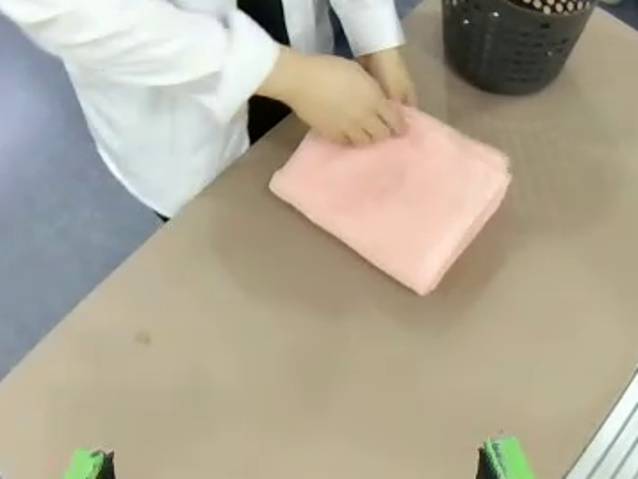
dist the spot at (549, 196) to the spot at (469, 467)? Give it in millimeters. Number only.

391

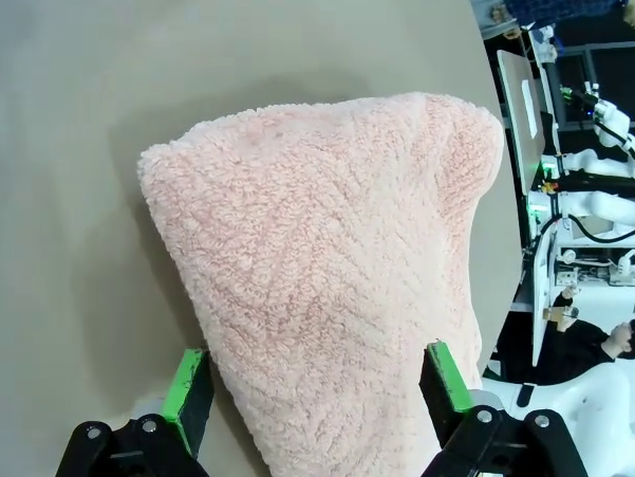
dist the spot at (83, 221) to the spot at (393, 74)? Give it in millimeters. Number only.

268

